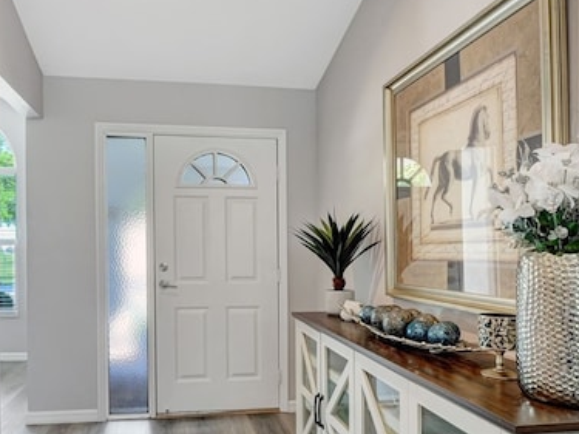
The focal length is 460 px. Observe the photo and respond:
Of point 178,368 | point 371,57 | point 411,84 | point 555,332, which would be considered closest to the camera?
point 555,332

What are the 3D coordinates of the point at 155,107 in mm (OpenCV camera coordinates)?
(-916, -734, 3088)

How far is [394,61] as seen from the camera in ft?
7.69

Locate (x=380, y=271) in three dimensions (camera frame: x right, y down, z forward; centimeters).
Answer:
(45, 28, 242)

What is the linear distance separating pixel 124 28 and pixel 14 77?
682 millimetres

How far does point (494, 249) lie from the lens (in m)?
1.59

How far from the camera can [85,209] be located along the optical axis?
2.92 m

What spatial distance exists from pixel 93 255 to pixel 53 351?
0.68 meters

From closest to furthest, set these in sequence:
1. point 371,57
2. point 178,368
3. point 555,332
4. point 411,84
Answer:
point 555,332, point 411,84, point 371,57, point 178,368

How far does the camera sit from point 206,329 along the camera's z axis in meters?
3.11

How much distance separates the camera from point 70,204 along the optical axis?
2.89 m

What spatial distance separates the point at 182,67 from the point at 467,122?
1.92 metres

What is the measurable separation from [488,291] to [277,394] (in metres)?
2.05

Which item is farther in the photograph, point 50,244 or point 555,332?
point 50,244

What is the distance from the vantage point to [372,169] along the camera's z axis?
253cm

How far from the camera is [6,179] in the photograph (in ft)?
15.3

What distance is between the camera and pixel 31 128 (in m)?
2.86

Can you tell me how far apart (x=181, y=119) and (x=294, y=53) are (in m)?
0.85

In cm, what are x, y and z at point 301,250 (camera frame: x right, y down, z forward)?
(7, 25, 331)

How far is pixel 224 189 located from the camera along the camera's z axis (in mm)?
3205

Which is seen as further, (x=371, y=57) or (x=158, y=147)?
(x=158, y=147)

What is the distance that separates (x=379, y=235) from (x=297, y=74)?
4.57ft

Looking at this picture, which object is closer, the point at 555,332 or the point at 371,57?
the point at 555,332
